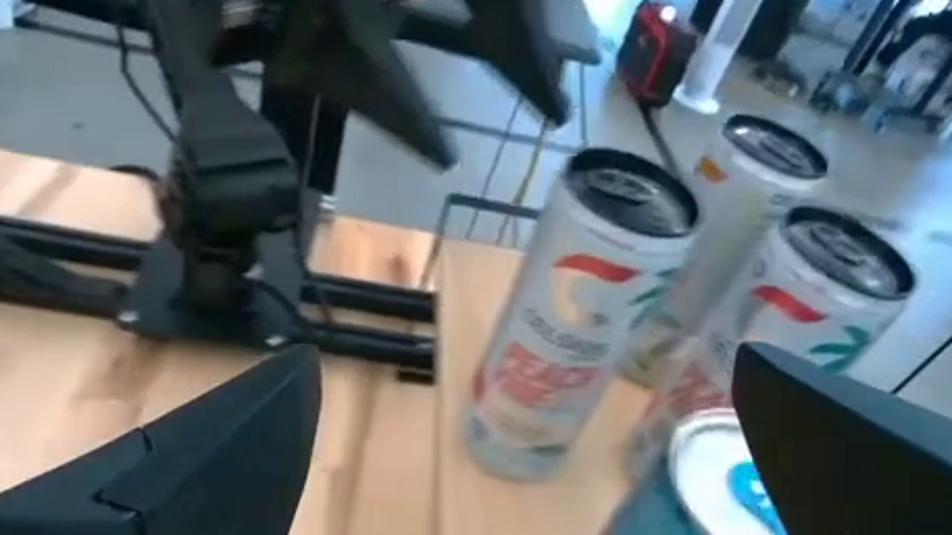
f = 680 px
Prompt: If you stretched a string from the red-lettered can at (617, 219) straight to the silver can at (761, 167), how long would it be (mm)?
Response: 110 mm

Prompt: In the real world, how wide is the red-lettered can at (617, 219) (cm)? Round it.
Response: 5 cm

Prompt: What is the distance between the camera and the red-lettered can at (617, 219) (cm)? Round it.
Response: 24 cm

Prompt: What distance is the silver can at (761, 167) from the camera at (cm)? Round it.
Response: 31 cm

